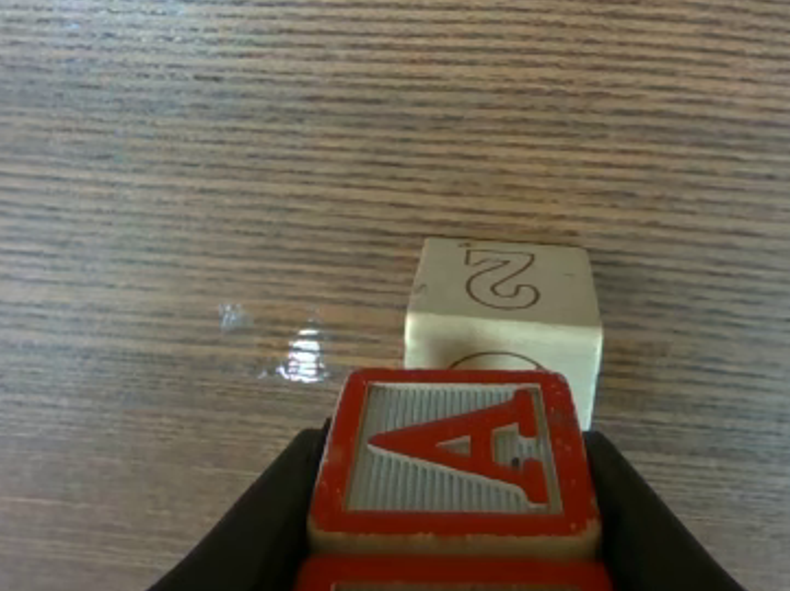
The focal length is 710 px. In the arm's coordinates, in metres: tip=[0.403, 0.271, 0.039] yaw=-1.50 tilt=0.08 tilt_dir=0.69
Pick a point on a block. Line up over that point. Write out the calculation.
Block: pixel (504, 309)
Going straight down, the gripper lands at: (469, 296)
Error right in the picture ≈ 0.007 m
Error up in the picture ≈ 0.011 m
Picture right, in the arm's axes = (cos(yaw), sin(yaw)) = (cos(-1.50), sin(-1.50)) = (0.071, -0.997)
Picture up, in the arm's axes = (-sin(yaw), cos(yaw)) = (0.997, 0.071)
Move = error right × picture right + error up × picture up = 0.007 × (0.071, -0.997) + 0.011 × (0.997, 0.071) = (0.011, -0.006) m
New position = tip + move = (0.403, 0.271) + (0.011, -0.006) = (0.414, 0.265) m
Length of the move = √(0.011² + (-0.006)²) = 0.013 m
Lined up already (within 0.02 m)? 0.013 < 0.02, so yes
